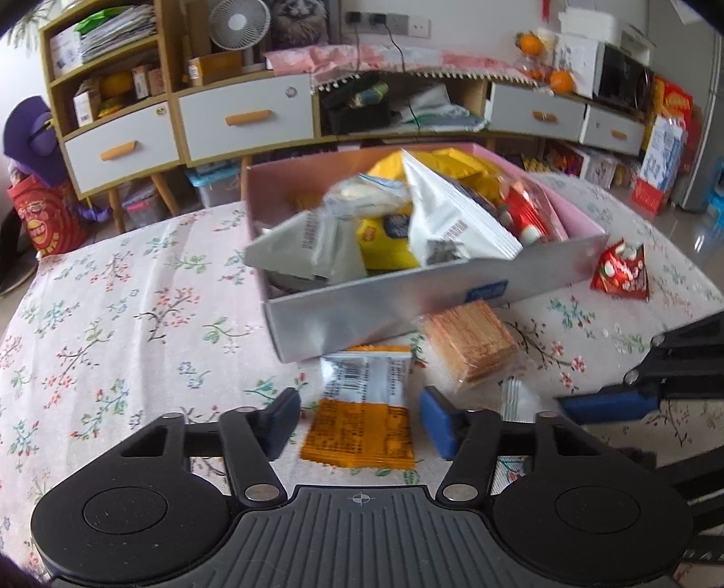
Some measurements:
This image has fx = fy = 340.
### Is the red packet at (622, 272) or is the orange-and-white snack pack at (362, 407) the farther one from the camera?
The red packet.

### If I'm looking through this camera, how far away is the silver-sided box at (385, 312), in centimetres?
17.7cm.

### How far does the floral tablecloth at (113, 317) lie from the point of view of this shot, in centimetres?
21.2cm.

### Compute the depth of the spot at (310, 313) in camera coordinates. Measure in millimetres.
160mm.

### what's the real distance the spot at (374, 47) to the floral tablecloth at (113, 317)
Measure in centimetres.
98.2cm.

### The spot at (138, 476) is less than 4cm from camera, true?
No.

